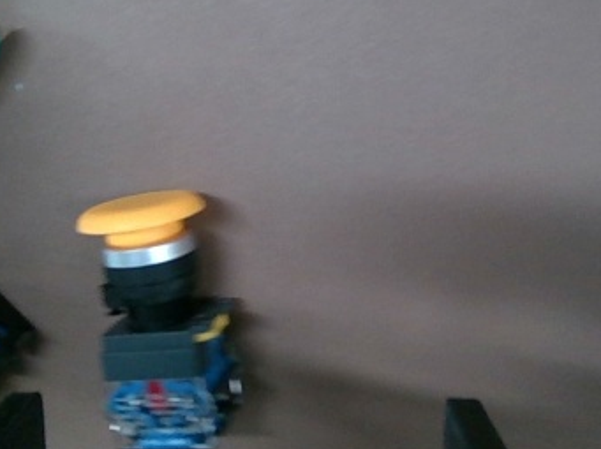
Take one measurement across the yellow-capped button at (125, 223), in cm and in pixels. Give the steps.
True size: about 3.7 cm
Edge pixels: (82, 232), (203, 208)
Size in the image = sqrt((203 - 82)^2 + (232 - 208)^2) = 123 px
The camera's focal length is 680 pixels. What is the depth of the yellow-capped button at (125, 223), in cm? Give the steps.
Depth = focal length * true size / size in the image = 680 * 3.7 / 123 = 20.5 cm
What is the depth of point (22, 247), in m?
0.25
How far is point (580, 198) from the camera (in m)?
0.20
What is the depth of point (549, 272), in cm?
20.6
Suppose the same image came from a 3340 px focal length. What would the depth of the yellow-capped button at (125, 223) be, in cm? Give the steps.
Depth = focal length * true size / size in the image = 3340 * 3.7 / 123 = 100.5 cm
